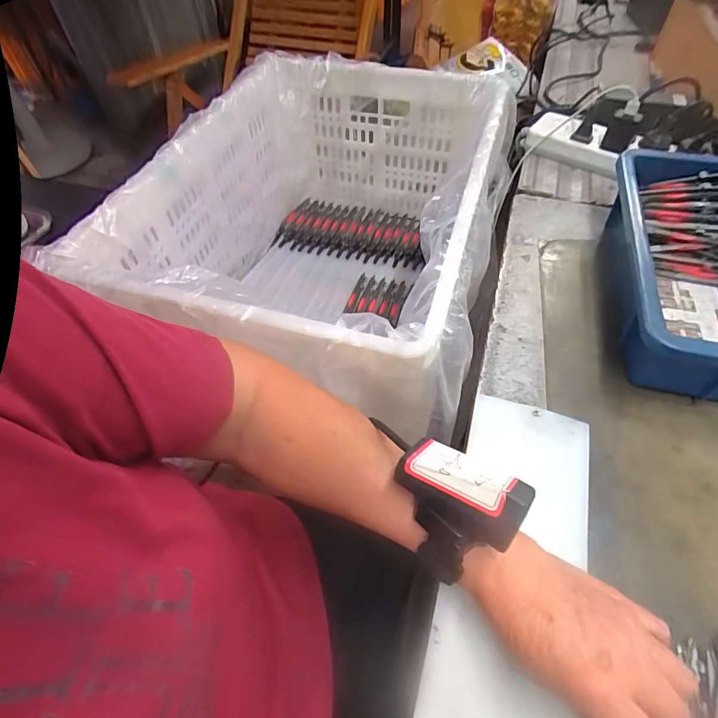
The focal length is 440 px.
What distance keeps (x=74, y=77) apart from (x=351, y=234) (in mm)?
1878

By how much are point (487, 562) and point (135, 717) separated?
0.600ft

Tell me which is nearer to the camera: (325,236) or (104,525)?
(104,525)

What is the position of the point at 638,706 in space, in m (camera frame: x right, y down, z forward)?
(0.134, 0.167, 0.211)

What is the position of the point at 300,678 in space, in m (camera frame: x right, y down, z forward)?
(-0.040, 0.219, 0.303)

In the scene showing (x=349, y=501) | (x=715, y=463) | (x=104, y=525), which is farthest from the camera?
(x=715, y=463)

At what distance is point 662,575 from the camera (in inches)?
12.01

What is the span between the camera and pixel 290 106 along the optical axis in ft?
2.15

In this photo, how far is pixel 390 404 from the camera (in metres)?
0.35

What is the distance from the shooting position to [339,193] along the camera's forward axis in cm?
76.9

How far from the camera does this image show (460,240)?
0.38 metres

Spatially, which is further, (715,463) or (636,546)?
(715,463)

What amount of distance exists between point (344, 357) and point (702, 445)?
0.30 m

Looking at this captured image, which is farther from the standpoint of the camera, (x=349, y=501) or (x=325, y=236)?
(x=325, y=236)

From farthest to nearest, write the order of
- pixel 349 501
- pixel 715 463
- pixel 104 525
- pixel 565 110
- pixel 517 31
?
pixel 517 31
pixel 565 110
pixel 715 463
pixel 349 501
pixel 104 525

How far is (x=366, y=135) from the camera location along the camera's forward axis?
677 mm

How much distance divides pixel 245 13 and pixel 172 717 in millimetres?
1736

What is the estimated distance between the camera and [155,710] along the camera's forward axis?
0.623 ft

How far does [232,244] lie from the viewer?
651mm

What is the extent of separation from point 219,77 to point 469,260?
1.64 m

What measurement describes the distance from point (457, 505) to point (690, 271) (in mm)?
415

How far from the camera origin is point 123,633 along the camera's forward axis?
0.18 m

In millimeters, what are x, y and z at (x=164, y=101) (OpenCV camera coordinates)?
(-527, -701, 1199)
